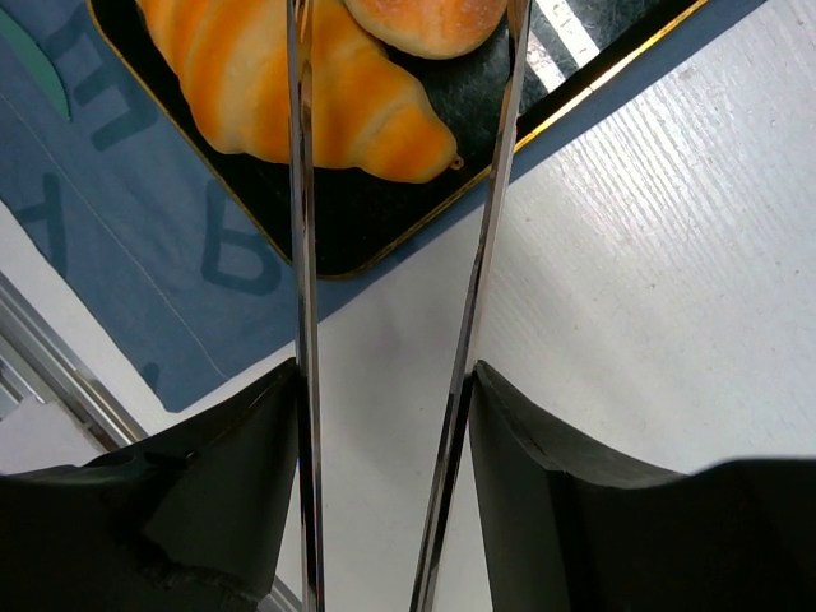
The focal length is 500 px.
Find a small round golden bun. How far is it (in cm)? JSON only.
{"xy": [426, 28], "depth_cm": 17.4}
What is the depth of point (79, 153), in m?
0.261
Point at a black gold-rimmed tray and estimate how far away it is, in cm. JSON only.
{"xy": [582, 38], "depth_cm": 20.0}
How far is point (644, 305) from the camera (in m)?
0.232
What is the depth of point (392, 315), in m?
0.259
